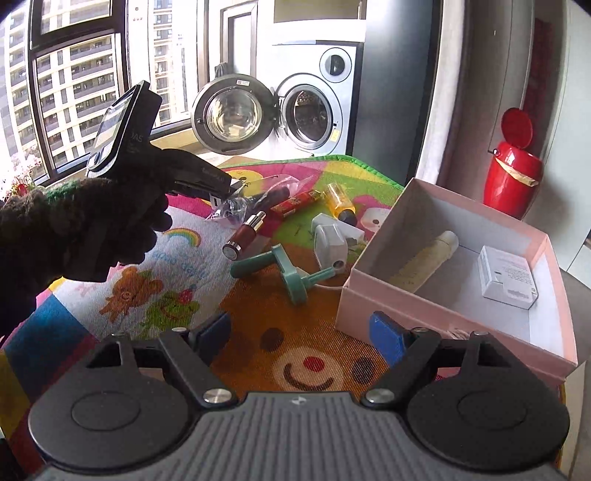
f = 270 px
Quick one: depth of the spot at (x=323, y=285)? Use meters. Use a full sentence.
The camera is separated from the spot at (x=323, y=285) by 0.256 meters.

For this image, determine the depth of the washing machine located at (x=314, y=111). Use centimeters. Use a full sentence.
The range from the camera to the washing machine located at (x=314, y=111) is 144.3 centimeters.

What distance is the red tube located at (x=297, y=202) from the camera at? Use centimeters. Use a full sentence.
From the lens, the red tube located at (x=297, y=202) is about 36.2 centimeters away.

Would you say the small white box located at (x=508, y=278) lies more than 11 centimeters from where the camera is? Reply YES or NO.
YES

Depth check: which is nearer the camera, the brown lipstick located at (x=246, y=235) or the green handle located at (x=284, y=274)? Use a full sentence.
Looking at the brown lipstick located at (x=246, y=235) and the green handle located at (x=284, y=274), the camera sits closer to the green handle.

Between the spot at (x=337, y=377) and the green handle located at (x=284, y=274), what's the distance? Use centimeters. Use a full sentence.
Measured point to point, the spot at (x=337, y=377) and the green handle located at (x=284, y=274) are 9.6 centimeters apart.

